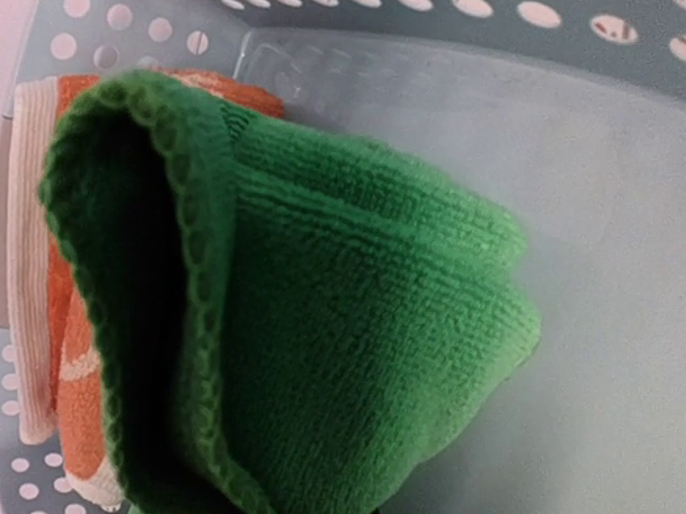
Along the tool axis, the cloth at (59, 396) sits beyond the tool tip by 32 millimetres.
Aiming the tool tip at the green towel at (354, 317) without moving forward requires 9 millimetres right and 53 millimetres up.
The green towel at (354, 317) has a depth from the camera of 60 millimetres.
The lateral move that lines the hand up with the cloth at (59, 396) is 74 millimetres left.
